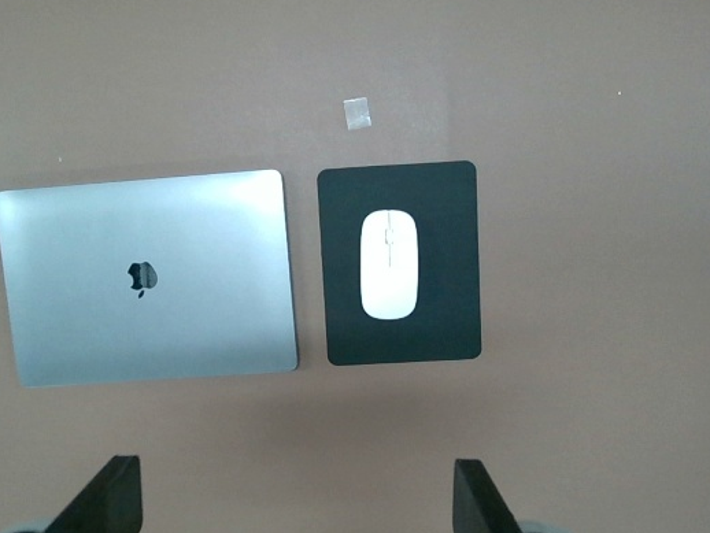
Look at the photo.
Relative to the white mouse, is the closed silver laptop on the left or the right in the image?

left

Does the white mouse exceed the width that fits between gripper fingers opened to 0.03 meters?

yep

